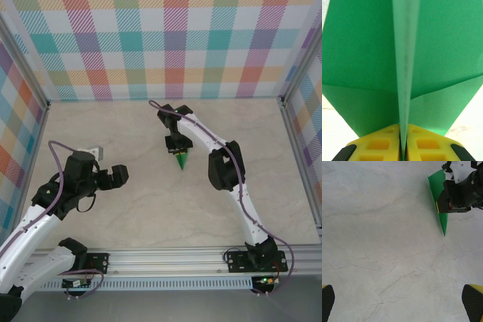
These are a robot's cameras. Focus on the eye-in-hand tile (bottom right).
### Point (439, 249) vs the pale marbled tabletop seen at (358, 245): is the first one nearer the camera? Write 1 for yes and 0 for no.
0

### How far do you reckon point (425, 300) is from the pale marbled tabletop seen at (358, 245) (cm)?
20.4

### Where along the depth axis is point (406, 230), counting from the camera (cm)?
35.1

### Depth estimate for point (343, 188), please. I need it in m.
0.309

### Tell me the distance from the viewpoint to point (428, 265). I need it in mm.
350

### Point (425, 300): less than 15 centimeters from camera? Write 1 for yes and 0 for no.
0

